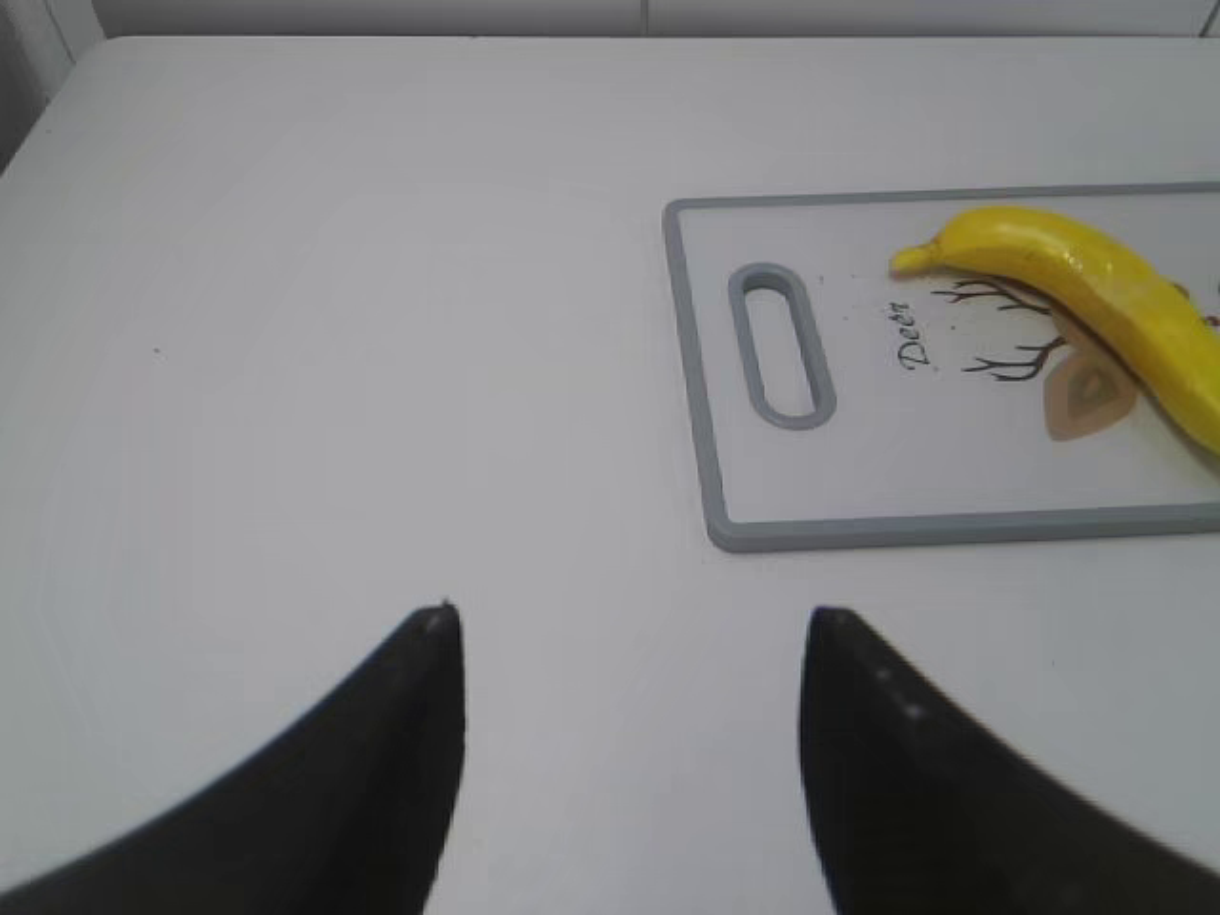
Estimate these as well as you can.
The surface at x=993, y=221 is 3.5 cm above the table.
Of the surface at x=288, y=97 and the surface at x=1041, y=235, the surface at x=1041, y=235 is higher.
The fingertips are 22.4 cm off the table.
